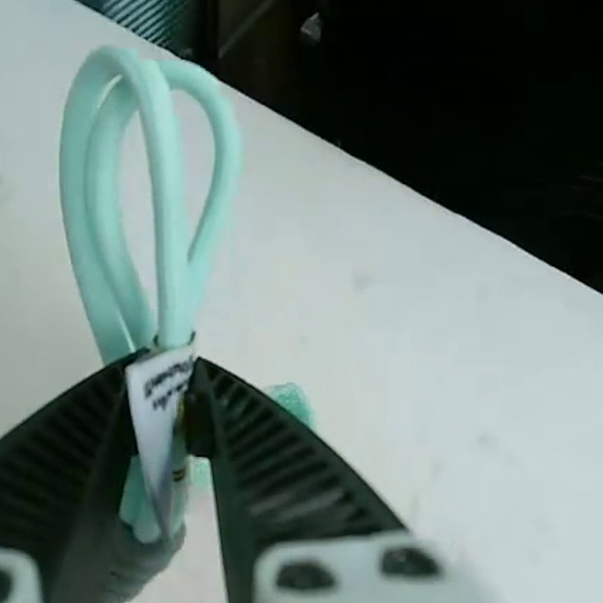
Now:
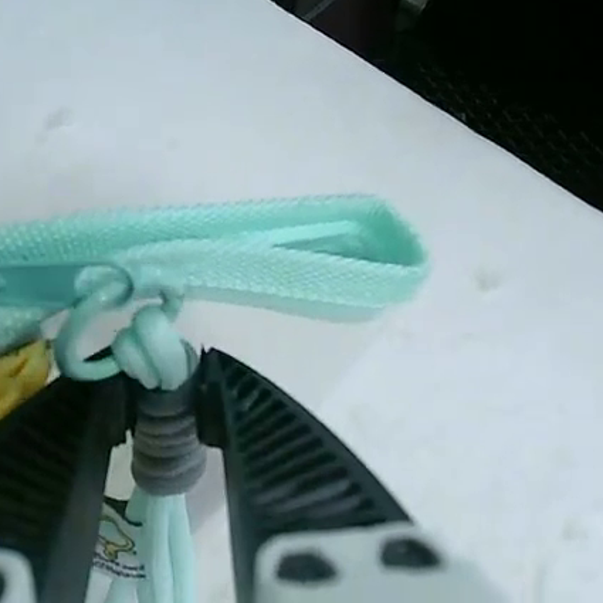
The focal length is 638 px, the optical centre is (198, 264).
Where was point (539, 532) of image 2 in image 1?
[410, 462]
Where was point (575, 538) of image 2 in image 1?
[438, 463]
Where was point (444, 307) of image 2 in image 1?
[329, 297]
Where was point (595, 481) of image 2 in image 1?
[452, 419]
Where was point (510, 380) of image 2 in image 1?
[382, 349]
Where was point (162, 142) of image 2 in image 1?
hidden
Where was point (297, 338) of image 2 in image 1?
[213, 335]
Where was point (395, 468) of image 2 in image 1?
hidden
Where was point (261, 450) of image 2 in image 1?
on the gripper
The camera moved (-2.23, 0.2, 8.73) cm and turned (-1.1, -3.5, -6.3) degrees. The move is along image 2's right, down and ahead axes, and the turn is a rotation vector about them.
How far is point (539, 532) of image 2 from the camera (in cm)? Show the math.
In image 1: (410, 462)
Lens distortion: small
With the camera's turn undone = (410, 462) rotated by (1.1, 3.5, 6.3) degrees = (430, 477)
Disparity in x = 430 - 539 = -109 px
Pixels from centre = 430 - 198 = 232 px
Depth = (focal length * move right - pixels from centre * move ahead) / disparity = (638 * (-2.23) - 232 * 8.73) / (-109) = (-1422.74 - 2025.36) / (-109) = -3448.1 / (-109) = 31.6 cm
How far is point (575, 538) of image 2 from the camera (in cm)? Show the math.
In image 1: (438, 463)
Lens distortion: small
With the camera's turn undone = (438, 463) rotated by (1.1, 3.5, 6.3) degrees = (459, 482)
Disparity in x = 459 - 575 = -116 px
Pixels from centre = 459 - 198 = 261 px
Depth = (focal length * move right - pixels from centre * move ahead) / disparity = (638 * (-2.23) - 261 * 8.73) / (-116) = (-1422.74 - 2278.53) / (-116) = -3701.27 / (-116) = 31.9 cm
